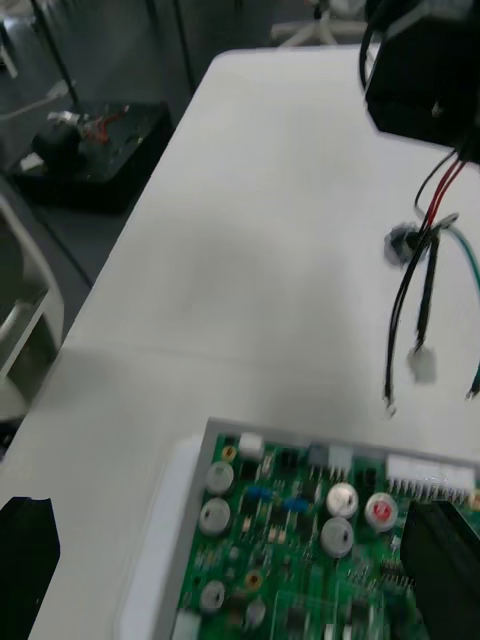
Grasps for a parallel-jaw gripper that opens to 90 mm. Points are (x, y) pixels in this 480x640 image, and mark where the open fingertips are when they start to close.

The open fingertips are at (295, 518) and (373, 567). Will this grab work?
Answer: Yes

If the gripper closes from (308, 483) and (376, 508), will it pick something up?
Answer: No

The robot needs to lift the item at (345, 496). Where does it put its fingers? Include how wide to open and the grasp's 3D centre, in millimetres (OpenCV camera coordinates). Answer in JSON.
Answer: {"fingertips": [[335, 449], [340, 605]], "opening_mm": 84, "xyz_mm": [62, 120, 234]}

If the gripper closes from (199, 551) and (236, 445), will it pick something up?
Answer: No

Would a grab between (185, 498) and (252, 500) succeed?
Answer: Yes

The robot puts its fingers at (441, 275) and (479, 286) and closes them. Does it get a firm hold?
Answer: No

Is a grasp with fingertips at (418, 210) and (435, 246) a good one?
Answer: No

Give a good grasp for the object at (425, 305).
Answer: [[408, 235], [449, 245]]

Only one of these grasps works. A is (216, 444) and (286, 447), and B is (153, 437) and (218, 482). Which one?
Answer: A

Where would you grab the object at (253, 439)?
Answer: [[248, 474], [253, 422]]

